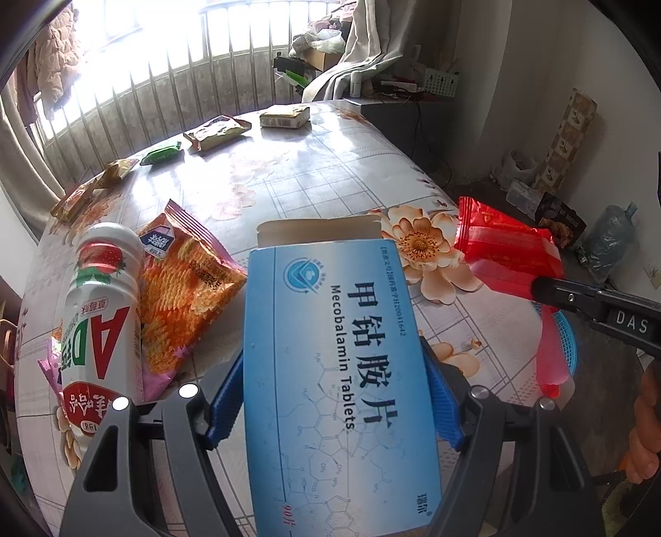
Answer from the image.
Q1. How do the surface at (476, 307) and the surface at (462, 115) compare, which is closer to the camera?
A1. The surface at (476, 307)

Q2. Say how much deeper the surface at (154, 213) sits than the surface at (217, 452).
A2. Roughly 130 mm

Q3. Tell me the distance from the viewpoint to the surface at (264, 476).
A3. Roughly 63 mm

Q4. Camera-to-surface at (228, 194) range?
A4. Roughly 263 mm

Q5. How far away from the viewer does the surface at (149, 368) sit?
A5. Roughly 144 mm

Q6. How far apart are the surface at (228, 194) and the surface at (462, 115) in real space, point to point?
A6. Roughly 1234 mm

